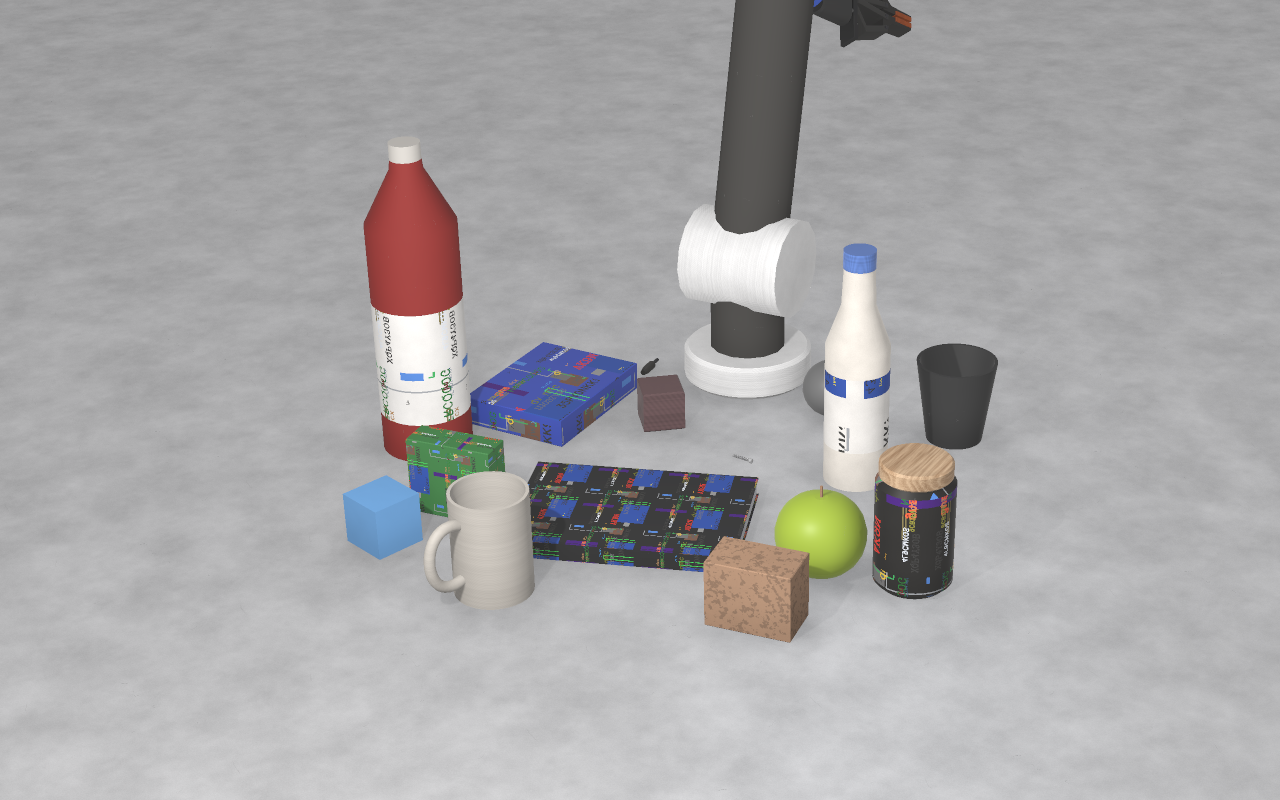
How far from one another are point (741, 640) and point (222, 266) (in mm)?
1012

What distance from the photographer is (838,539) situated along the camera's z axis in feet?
5.635

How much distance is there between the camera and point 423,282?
188.7 centimetres

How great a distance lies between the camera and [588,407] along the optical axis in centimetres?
201.9

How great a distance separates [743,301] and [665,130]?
829 mm

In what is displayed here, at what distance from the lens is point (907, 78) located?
2.999 metres

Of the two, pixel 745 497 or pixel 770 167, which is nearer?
pixel 745 497

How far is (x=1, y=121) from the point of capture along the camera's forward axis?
9.626 feet

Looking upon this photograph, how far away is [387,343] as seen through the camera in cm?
192.2

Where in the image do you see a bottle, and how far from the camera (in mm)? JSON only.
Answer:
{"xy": [856, 379], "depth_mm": 1843}

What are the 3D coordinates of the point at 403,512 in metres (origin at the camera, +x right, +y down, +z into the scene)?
(-0.210, 0.100, 1.810)

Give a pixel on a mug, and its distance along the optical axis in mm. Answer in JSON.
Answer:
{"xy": [486, 541], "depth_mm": 1699}

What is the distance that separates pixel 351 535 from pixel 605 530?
9.06 inches

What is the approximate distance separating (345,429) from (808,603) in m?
0.567

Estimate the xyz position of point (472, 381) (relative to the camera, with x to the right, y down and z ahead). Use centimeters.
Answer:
(-17.5, -1.9, 212.7)

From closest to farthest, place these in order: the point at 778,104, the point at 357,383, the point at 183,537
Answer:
1. the point at 183,537
2. the point at 778,104
3. the point at 357,383

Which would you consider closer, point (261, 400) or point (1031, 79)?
point (261, 400)

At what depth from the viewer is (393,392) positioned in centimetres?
194.4

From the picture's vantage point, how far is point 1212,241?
7.912 ft
